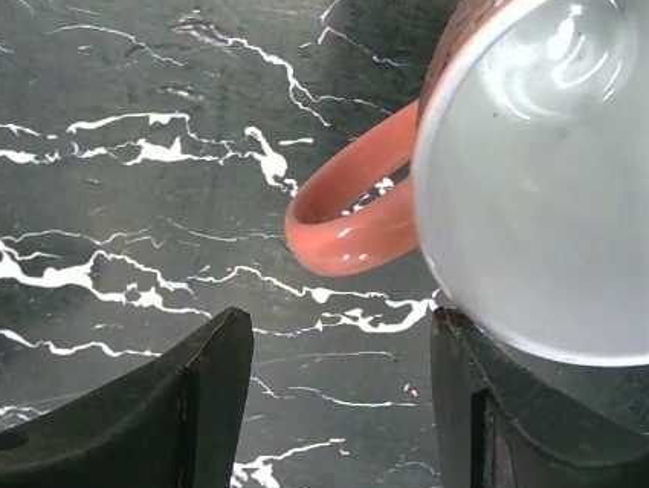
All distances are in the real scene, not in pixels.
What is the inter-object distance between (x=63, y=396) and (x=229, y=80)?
0.173 meters

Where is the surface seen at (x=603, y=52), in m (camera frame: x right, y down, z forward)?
(0.076, -0.052, 0.175)

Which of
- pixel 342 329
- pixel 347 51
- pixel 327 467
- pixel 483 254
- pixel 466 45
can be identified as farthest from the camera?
pixel 327 467

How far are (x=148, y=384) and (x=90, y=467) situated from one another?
0.034m

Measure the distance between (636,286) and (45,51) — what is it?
0.193 meters

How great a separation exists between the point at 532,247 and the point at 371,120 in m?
0.088

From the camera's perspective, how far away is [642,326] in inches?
5.18

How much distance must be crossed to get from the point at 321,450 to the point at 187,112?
0.165 m

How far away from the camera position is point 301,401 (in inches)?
11.40

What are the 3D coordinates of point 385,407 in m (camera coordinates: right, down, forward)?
(0.027, 0.071, 0.286)

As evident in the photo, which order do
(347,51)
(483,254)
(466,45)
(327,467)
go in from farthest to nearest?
1. (327,467)
2. (347,51)
3. (483,254)
4. (466,45)

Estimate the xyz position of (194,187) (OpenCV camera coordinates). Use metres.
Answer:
(-0.046, -0.020, 0.242)

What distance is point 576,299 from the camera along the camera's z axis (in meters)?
0.139

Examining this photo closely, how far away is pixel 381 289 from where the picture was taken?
0.255 m

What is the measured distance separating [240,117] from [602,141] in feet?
0.382

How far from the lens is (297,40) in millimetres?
210

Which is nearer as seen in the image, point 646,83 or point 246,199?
point 646,83

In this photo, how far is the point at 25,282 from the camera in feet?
0.900

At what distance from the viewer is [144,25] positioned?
0.703ft

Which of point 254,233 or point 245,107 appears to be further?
point 254,233

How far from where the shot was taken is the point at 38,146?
24.1 cm

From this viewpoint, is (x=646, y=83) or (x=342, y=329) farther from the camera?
(x=342, y=329)

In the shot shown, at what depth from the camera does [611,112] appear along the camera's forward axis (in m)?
0.174
